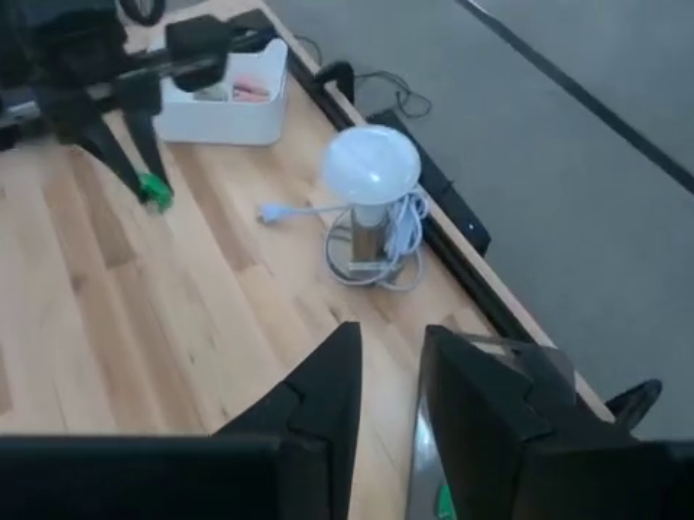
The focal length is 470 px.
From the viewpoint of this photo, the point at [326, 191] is 25.0in away.
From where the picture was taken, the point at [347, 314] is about 21.4in away.
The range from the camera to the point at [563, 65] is 84.0in.
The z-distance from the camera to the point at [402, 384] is 19.7in.
